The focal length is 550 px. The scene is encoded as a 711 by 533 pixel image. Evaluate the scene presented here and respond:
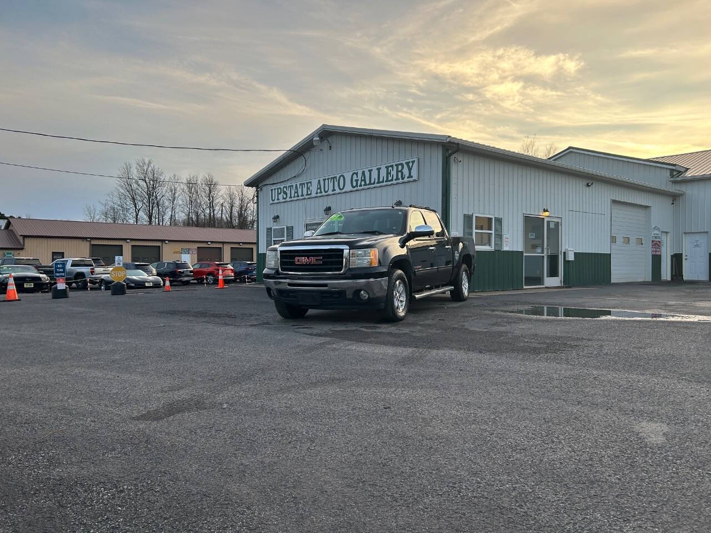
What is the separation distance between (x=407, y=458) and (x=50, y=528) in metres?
1.89

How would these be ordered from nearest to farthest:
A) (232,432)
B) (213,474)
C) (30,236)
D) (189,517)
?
(189,517) → (213,474) → (232,432) → (30,236)

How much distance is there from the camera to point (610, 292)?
16766 mm

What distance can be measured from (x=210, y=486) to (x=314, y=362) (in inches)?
125

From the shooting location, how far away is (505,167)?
17.8 metres

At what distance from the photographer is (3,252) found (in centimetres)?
4369

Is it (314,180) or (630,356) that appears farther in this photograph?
(314,180)

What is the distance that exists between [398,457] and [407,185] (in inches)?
574

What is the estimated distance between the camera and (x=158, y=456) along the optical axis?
133 inches

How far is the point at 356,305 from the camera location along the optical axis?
29.4 ft

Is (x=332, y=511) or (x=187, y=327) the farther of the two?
(x=187, y=327)

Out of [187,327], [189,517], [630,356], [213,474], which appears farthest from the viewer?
[187,327]

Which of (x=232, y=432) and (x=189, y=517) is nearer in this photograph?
(x=189, y=517)

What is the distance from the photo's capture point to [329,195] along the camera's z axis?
68.0 ft

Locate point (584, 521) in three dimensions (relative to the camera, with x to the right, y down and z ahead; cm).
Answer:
(106, 118, 253)

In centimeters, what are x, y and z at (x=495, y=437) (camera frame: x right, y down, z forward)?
(93, 113, 362)

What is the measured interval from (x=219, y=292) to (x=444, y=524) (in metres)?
17.9

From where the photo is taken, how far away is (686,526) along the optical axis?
2.46 m

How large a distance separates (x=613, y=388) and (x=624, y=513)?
8.14ft

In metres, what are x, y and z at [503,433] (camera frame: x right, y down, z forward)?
(1.00, 1.13, 3.68)

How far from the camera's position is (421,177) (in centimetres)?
1673

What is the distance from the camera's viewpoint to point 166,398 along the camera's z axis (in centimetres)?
470

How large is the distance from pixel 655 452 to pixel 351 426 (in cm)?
194
